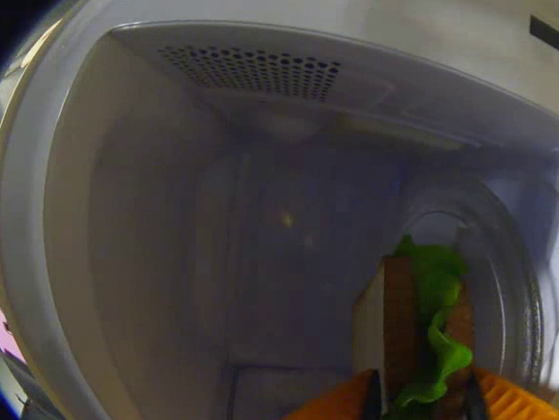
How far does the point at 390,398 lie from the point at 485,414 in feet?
0.14

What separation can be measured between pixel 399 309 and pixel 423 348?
0.02 meters

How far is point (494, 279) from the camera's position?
110 mm

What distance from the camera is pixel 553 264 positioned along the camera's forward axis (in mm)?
82

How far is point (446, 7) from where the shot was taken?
4.9cm

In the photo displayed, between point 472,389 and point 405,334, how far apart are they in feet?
0.12

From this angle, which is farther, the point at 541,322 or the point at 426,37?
the point at 541,322

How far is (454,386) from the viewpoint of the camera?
92 mm

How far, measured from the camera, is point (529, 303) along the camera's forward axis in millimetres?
90

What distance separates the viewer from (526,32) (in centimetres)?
4.8

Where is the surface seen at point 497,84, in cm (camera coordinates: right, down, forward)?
(4.5, -3.5, 5.3)

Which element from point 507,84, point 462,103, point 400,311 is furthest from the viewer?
point 400,311

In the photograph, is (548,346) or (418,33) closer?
(418,33)

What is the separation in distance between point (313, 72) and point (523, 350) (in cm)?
14.5

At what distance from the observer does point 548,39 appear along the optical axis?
4.7 centimetres

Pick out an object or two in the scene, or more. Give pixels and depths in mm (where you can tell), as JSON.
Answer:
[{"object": "open microwave", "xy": [413, 11], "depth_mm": 51}, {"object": "sandwich", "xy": [419, 327], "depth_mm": 106}, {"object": "glass plate", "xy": [529, 273]}]

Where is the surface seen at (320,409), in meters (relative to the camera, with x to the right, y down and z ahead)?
(0.006, 0.076, 0.086)

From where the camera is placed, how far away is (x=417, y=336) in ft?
0.34
